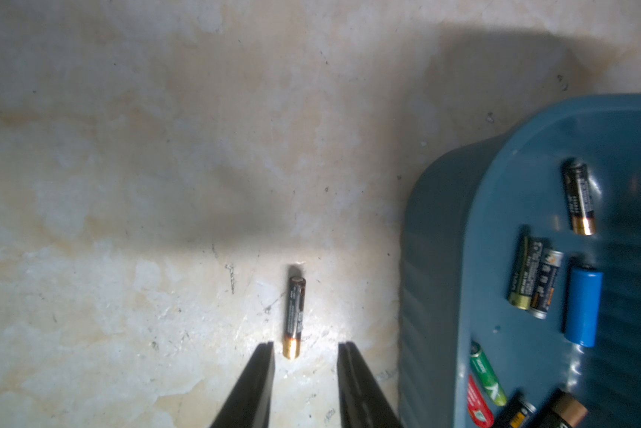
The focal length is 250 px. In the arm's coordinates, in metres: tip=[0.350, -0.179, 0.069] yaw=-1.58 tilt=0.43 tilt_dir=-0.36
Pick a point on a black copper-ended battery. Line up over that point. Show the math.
Black copper-ended battery: at (297, 283)
Spot straight below the gripper: (300, 303)
Gap right in the image ~ -0.001 m
Gap up in the image ~ 0.010 m
Image right, in the arm's axes = (cos(yaw), sin(yaw)) = (cos(-1.58), sin(-1.58)) = (-0.009, -1.000)
Image up, in the arm's axes = (-sin(yaw), cos(yaw)) = (1.000, -0.009)
Move = gap right * image right + gap up * image up = -0.001 * (-0.009, -1.000) + 0.010 * (1.000, -0.009) = (0.010, 0.001) m
Goal = tip + move = (0.350, -0.179) + (0.010, 0.001) = (0.360, -0.178) m
Distance to move = sqrt(0.010**2 + 0.001**2) = 0.010 m
Lined up already (within 0.02 m)? 0.010 < 0.02, so yes
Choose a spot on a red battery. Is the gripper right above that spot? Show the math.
Red battery: at (479, 410)
Spot straight below the gripper: (300, 303)
Gap right in the image ~ 0.113 m
Gap up in the image ~ -0.071 m
Image right, in the arm's axes = (cos(yaw), sin(yaw)) = (cos(-1.58), sin(-1.58)) = (-0.009, -1.000)
Image up, in the arm's axes = (-sin(yaw), cos(yaw)) = (1.000, -0.009)
Move = gap right * image right + gap up * image up = 0.113 * (-0.009, -1.000) + (-0.071) * (1.000, -0.009) = (-0.072, -0.112) m
Goal = tip + move = (0.350, -0.179) + (-0.072, -0.112) = (0.278, -0.291) m
Distance to move = sqrt((-0.072)**2 + (-0.112)**2) = 0.133 m
Lined up (within 0.02 m)? 0.133 >= 0.02, so no
